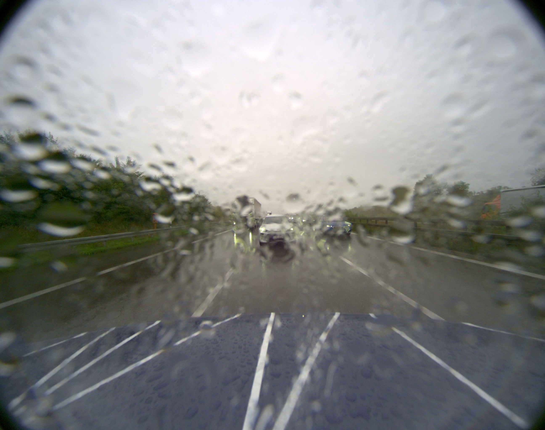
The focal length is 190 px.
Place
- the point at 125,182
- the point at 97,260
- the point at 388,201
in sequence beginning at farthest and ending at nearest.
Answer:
1. the point at 388,201
2. the point at 125,182
3. the point at 97,260

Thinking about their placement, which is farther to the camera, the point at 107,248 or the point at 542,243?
the point at 107,248

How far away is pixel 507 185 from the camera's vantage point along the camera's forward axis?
113 feet

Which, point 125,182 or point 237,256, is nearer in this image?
point 237,256

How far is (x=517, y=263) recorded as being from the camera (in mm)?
5350

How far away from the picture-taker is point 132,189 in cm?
1811

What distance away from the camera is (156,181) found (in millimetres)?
24765

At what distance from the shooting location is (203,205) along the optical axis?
35.1 meters

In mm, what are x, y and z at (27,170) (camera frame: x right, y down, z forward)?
(-13994, -2648, 10879)

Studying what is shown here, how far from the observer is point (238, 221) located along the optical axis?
74.7 ft

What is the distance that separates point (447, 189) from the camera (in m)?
65.0

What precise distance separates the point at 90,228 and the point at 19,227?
346cm

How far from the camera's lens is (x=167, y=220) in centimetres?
2362

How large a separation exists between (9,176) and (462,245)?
20843 millimetres

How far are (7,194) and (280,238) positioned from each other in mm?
14292

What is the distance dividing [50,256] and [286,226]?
10.4 meters

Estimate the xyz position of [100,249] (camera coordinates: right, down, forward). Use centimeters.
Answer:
(-921, 172, 1017)

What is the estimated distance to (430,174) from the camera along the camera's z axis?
66.4 meters

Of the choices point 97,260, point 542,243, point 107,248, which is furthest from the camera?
point 107,248

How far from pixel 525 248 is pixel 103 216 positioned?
74.1 ft

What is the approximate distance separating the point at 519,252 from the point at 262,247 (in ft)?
28.3

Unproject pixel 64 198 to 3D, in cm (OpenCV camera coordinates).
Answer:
(-1387, -124, 1267)

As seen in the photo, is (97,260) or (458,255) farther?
(97,260)
